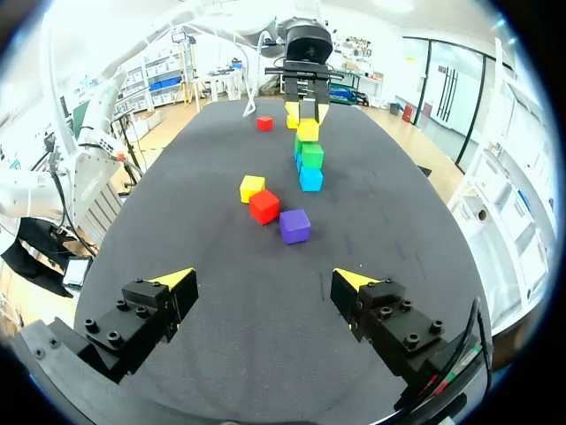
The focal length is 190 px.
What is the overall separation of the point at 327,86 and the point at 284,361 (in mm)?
382

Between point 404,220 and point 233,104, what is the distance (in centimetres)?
70.1

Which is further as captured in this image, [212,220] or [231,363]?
[212,220]

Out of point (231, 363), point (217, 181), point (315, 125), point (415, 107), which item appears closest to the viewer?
point (231, 363)

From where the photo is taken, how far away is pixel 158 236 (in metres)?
0.234

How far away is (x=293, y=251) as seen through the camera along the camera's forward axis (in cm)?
22.5

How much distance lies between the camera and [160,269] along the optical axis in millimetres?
199

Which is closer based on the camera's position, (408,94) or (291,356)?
(291,356)

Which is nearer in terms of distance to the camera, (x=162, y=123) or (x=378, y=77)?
(x=162, y=123)

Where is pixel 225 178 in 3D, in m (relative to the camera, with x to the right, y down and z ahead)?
(-0.080, -0.049, 0.325)

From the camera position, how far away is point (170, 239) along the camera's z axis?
0.232m

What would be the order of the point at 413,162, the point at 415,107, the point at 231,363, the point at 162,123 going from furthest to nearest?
the point at 415,107
the point at 162,123
the point at 413,162
the point at 231,363

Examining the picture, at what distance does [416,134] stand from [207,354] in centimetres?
429.2

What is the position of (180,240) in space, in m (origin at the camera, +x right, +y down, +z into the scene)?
(-0.123, 0.047, 0.232)

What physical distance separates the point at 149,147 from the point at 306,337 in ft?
9.047

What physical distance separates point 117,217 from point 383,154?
610 millimetres

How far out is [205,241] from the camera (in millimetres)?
233

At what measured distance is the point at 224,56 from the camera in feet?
9.916

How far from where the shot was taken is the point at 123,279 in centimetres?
18.0

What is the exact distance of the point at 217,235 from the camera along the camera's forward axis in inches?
9.44

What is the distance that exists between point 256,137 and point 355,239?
13.11 inches

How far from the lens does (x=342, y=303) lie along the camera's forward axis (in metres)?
0.083

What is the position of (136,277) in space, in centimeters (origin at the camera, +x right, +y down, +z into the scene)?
(-17.6, 9.4, 18.5)
